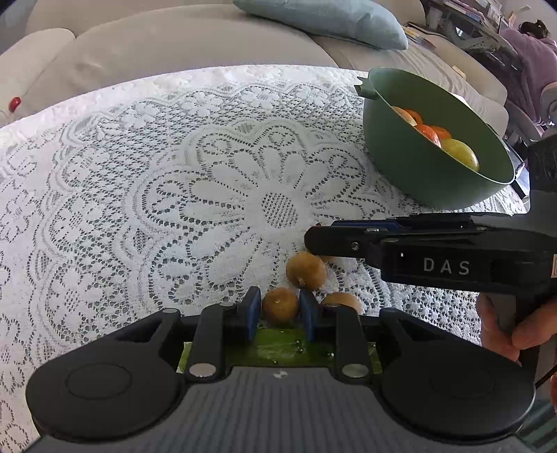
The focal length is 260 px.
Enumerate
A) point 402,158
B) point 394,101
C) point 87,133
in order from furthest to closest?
point 394,101 > point 87,133 > point 402,158

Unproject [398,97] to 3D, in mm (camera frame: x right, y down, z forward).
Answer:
(156, -178, 283)

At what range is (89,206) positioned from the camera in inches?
7.26

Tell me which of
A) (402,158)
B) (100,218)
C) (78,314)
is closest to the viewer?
(78,314)

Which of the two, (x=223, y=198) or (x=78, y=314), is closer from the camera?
(x=78, y=314)

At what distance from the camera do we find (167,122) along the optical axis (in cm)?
25.2

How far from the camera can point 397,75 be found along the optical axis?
261mm

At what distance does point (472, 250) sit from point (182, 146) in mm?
248

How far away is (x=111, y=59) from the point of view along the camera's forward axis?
334mm

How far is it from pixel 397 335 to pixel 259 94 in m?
0.32

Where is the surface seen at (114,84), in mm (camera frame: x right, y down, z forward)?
(-263, -236, 302)

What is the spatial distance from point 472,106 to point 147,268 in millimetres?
1047

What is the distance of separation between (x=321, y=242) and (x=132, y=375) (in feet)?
0.44

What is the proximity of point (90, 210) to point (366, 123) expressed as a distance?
0.906 feet

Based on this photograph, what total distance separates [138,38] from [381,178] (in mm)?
569

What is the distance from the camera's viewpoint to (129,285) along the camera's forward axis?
0.522ft

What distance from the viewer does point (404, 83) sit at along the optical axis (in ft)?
0.89

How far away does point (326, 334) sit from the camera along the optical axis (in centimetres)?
10.0

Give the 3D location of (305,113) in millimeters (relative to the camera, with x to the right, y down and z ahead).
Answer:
(32, -147, 296)

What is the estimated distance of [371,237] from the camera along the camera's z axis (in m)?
0.13

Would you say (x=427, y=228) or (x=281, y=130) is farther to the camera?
(x=281, y=130)

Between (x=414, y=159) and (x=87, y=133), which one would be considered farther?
(x=87, y=133)

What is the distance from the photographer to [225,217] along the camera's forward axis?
200mm
